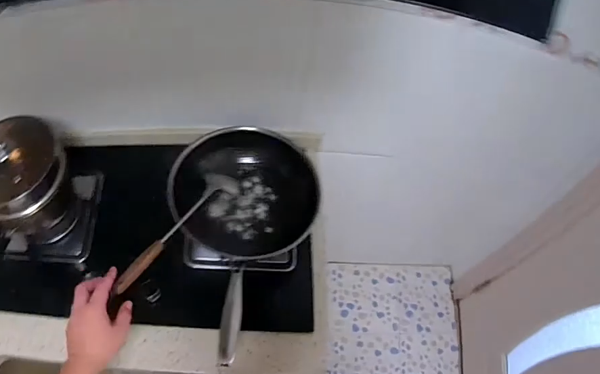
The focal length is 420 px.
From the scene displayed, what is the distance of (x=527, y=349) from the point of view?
130.0cm

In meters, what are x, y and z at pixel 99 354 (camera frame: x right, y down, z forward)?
(-0.257, 0.222, 0.474)

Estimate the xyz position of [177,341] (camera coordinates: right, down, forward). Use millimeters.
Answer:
(-233, 304, 753)

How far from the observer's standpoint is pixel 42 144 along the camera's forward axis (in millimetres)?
663

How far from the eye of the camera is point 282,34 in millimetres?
791

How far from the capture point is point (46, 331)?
717 mm

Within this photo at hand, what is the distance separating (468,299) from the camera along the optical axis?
1.697m

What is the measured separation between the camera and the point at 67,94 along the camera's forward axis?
2.354ft

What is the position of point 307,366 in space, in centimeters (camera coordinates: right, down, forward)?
(3.1, 36.5, 81.9)

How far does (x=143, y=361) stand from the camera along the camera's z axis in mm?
728

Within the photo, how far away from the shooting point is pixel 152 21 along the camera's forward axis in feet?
2.235

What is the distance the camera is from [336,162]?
3.630ft
